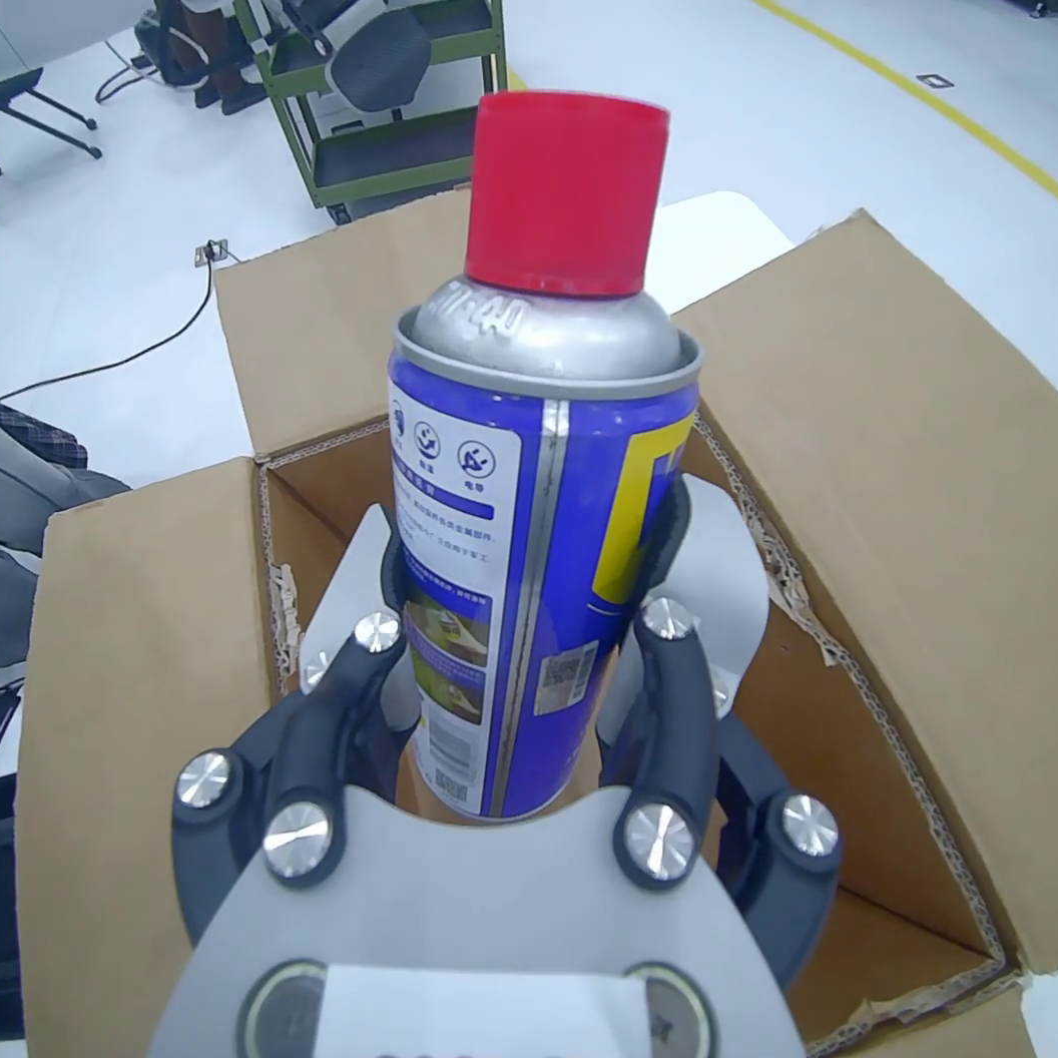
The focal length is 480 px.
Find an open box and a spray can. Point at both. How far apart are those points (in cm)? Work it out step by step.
Open box: pixel (877, 451), depth ≈ 19.6 cm
Spray can: pixel (532, 431), depth ≈ 7.7 cm
Difference in the image plane ≈ 15.4 cm
Depth difference = 19.6 - 7.7 = 11.9 cm
Distance = √(difference in the image plane² + depth difference²) = √(15.4² + 11.9²) = 19.5 cm
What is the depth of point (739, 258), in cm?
46.9
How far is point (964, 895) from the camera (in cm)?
14.4
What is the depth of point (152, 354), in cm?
127.6
